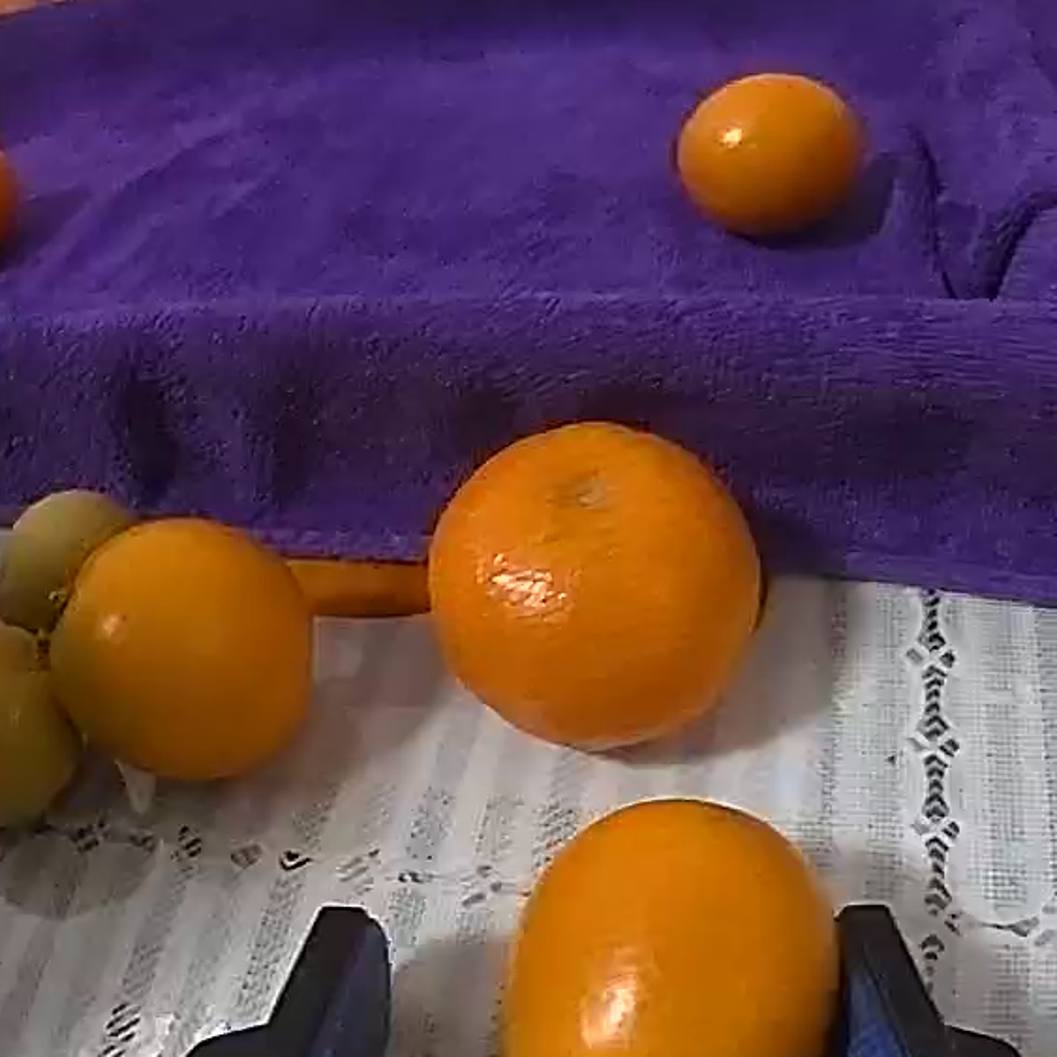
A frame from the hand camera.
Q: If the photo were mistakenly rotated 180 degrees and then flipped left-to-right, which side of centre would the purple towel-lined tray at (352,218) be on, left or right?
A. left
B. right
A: A
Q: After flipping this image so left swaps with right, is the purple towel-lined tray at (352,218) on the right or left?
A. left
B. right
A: B
